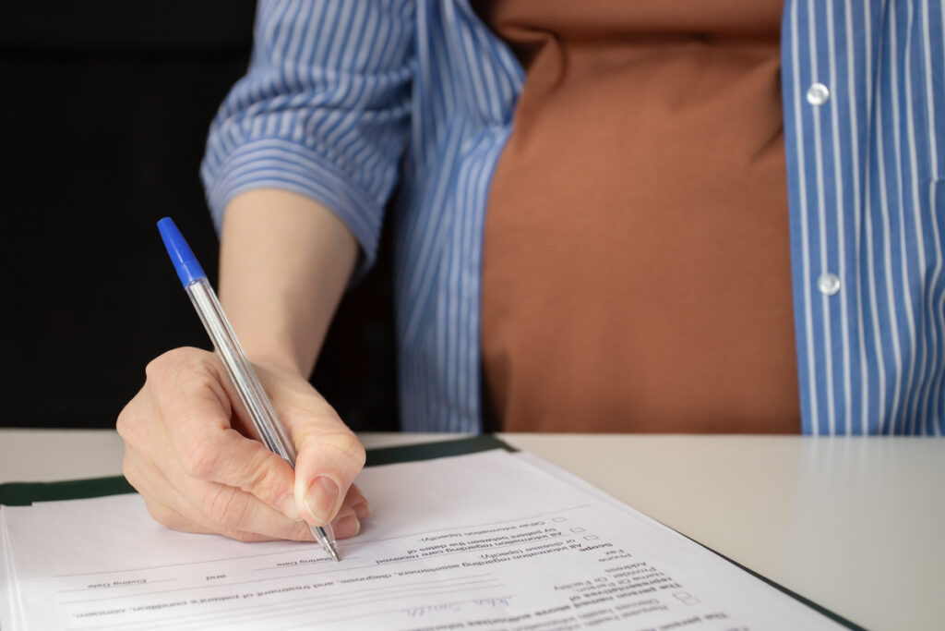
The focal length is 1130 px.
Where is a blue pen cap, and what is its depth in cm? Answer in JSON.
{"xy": [180, 252], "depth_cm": 42.0}
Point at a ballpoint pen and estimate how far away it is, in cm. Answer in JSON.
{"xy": [234, 358], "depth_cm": 40.9}
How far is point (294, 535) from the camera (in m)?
0.407
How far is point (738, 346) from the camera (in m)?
0.600
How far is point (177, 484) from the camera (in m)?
0.408
